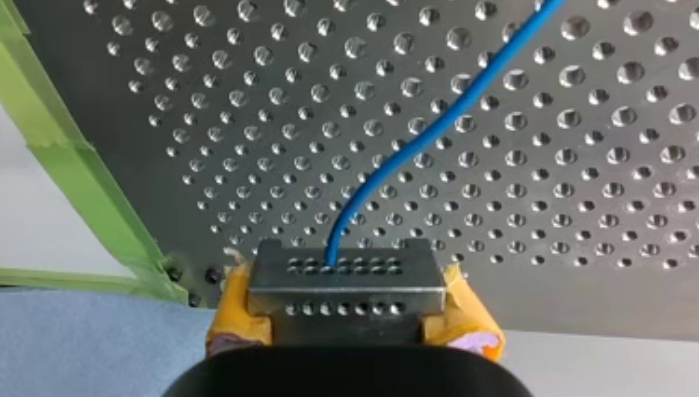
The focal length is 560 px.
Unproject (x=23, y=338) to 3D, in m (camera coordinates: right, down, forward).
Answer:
(-0.292, 0.125, 0.495)

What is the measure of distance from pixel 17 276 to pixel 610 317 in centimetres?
43.8

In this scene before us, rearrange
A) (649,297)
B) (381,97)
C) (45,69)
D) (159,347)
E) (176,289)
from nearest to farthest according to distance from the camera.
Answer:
(381,97)
(45,69)
(649,297)
(176,289)
(159,347)

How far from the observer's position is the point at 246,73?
0.25 metres

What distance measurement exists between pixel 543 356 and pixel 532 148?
7.49 inches

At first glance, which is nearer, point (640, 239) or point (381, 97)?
point (381, 97)

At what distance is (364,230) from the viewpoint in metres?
0.31

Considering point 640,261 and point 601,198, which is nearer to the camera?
point 601,198

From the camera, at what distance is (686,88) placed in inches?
8.39

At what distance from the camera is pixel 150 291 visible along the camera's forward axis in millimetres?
422

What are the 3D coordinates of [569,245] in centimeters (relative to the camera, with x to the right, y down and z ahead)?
(11.0, 2.3, 28.5)

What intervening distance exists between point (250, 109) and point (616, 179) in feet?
0.55

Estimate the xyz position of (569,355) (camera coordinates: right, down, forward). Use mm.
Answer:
(142, 102, 368)

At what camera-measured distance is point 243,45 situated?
9.39 inches

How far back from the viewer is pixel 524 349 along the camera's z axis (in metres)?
0.38

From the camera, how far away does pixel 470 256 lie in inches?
12.10

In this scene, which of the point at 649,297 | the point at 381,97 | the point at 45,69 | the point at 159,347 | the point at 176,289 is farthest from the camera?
the point at 159,347

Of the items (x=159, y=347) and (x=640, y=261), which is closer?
(x=640, y=261)

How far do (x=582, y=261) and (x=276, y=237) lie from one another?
0.552ft

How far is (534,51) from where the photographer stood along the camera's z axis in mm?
215

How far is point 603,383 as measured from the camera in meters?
0.39

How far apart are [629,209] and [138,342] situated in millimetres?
395

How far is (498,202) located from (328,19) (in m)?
0.12
